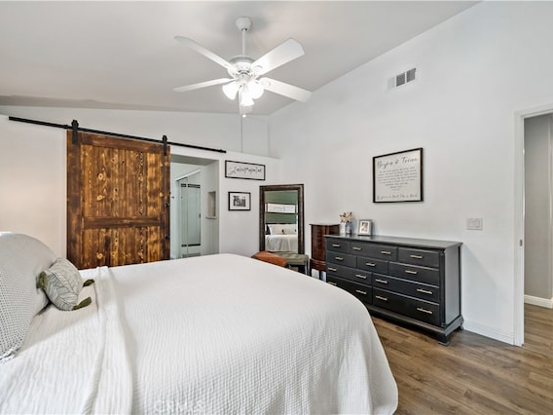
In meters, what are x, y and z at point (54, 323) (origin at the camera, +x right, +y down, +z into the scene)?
(-0.92, 0.48, 1.10)

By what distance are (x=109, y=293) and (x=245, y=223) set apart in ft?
10.5

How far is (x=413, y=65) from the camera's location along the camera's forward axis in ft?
9.89

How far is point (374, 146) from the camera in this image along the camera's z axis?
135 inches

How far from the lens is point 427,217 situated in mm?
2895

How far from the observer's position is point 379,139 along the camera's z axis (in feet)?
11.0

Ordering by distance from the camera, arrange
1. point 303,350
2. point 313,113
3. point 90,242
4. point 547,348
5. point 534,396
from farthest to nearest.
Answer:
point 313,113 > point 90,242 > point 547,348 > point 534,396 > point 303,350

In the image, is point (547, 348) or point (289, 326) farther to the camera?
point (547, 348)

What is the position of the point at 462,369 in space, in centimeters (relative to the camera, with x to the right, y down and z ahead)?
(142, 123, 195)

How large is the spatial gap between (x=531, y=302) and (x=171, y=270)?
4.24 meters

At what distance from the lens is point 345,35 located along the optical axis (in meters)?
2.80

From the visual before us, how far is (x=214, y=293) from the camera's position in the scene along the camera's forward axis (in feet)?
4.88

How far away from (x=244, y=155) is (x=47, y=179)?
2.67 meters

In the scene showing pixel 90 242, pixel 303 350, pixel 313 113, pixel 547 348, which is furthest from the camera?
pixel 313 113

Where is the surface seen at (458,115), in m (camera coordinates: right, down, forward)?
(1.89, -0.95, 2.66)

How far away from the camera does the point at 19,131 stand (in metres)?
2.95

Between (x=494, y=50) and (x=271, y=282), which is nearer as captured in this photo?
(x=271, y=282)

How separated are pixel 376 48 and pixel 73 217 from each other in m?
4.18

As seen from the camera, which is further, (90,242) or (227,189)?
(227,189)

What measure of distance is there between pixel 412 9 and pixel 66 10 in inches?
118

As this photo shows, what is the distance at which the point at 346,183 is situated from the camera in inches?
150

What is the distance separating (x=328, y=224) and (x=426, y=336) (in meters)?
1.89

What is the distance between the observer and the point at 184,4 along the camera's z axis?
7.11 feet
